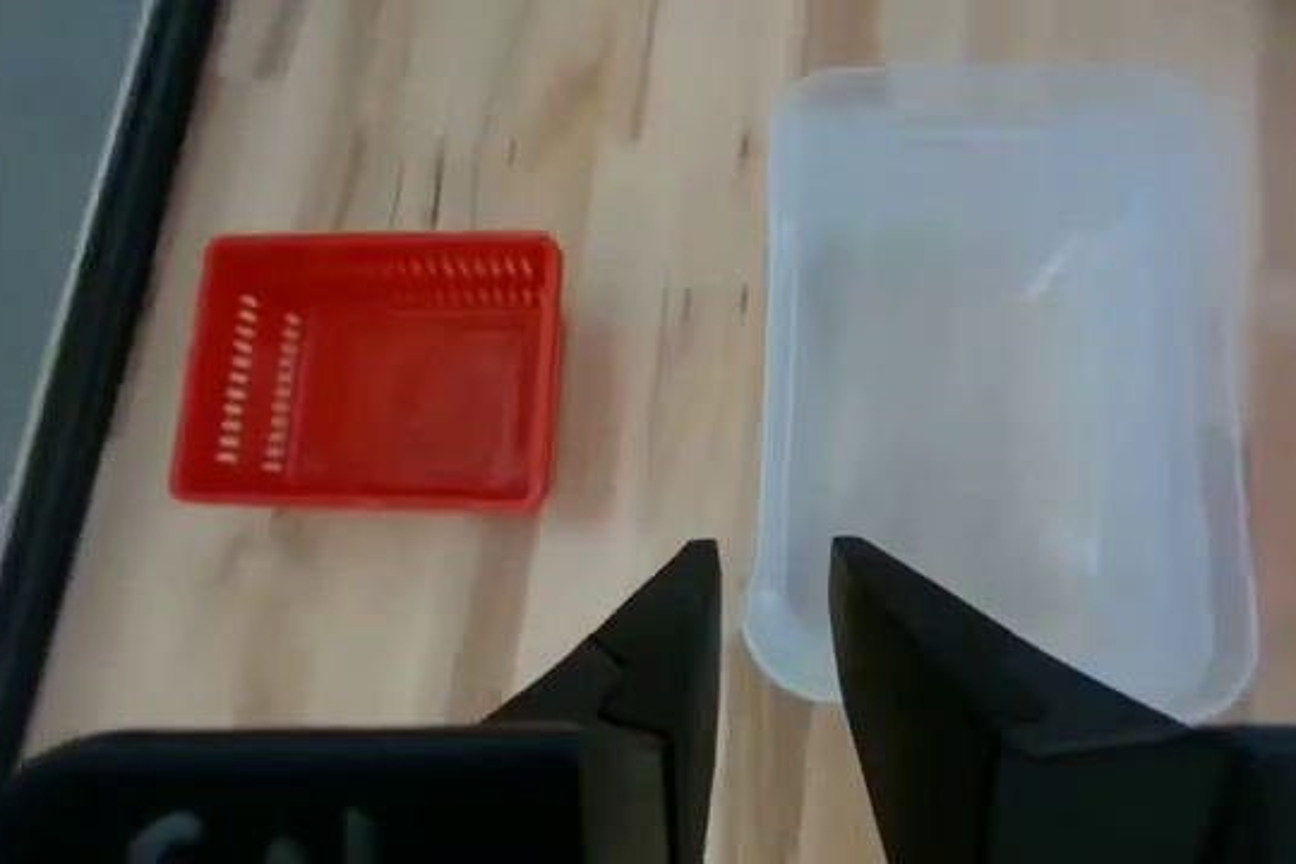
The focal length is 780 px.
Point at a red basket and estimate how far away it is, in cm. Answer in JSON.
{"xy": [370, 397], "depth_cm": 36.9}
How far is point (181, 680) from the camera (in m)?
0.36
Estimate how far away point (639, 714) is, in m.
0.06
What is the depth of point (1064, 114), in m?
0.28
